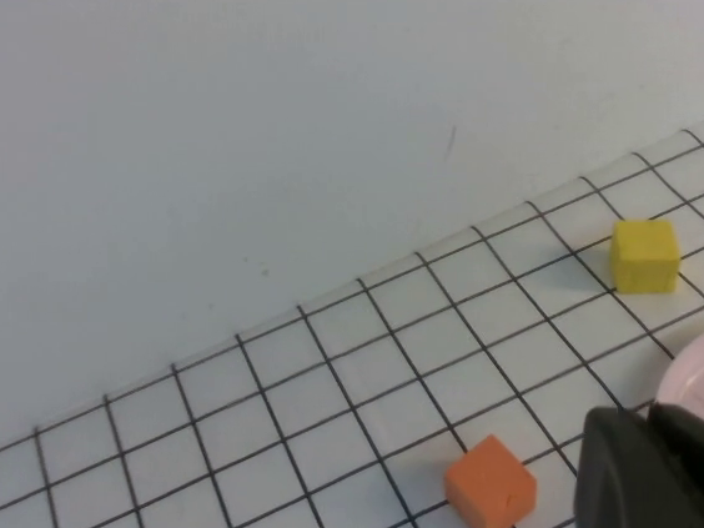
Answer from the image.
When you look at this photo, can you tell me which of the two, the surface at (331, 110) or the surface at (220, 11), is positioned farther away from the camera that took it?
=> The surface at (331, 110) is deeper.
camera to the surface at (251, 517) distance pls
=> Estimated at 43.8 centimetres.
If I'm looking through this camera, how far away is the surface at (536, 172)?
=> Roughly 55.5 centimetres.
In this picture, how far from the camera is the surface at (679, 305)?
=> The camera is 49.9 centimetres from the surface at (679, 305).
